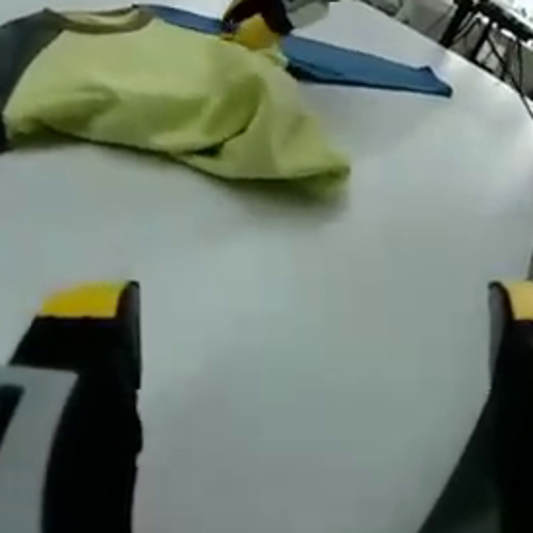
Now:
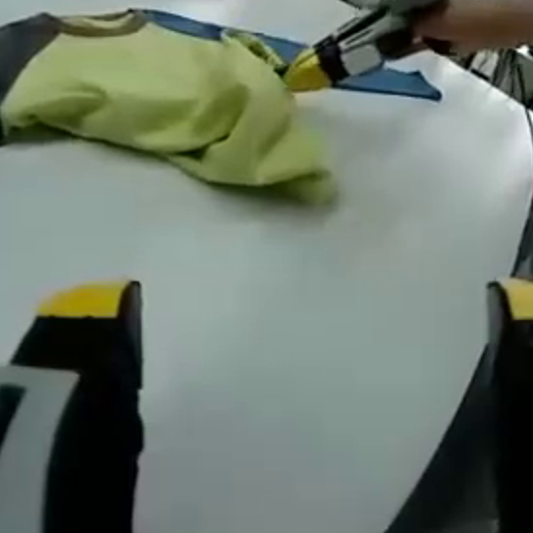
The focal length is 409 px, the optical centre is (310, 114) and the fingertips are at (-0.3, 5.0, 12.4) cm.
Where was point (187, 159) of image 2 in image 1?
[202, 157]
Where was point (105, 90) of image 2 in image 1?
[113, 89]
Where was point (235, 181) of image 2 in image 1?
[254, 175]
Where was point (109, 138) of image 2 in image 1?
[118, 140]
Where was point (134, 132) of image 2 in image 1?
[145, 133]
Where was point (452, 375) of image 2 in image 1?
[470, 380]
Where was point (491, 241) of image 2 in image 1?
[505, 240]
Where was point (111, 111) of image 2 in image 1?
[119, 111]
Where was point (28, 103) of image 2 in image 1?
[32, 106]
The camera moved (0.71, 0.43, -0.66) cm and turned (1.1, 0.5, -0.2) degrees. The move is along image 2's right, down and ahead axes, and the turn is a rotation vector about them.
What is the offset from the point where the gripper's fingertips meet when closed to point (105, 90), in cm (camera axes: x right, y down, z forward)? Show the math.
In image 1: (113, 89)
Lens distortion: too large to triangulate
Estimated depth ≈ 24.8 cm
Right of the camera ≈ -13.6 cm
Down from the camera ≈ -1.6 cm
From the fingertips = (right, down, depth) - fingertips = (-13.6, -1.6, 24.8) - (-0.3, 5.0, 12.4) = (-13.3, -6.6, 12.4) cm
Would closing now pinch that exact spot? no
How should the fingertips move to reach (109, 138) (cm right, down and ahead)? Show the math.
In image 1: (118, 140)
Lens distortion: too large to triangulate
Estimated depth ≈ 24.6 cm
Right of the camera ≈ -13.2 cm
Down from the camera ≈ 1.6 cm
From the fingertips = (right, down, depth) - fingertips = (-13.2, 1.6, 24.6) - (-0.3, 5.0, 12.4) = (-12.9, -3.4, 12.2) cm
Would closing now pinch that exact spot? no
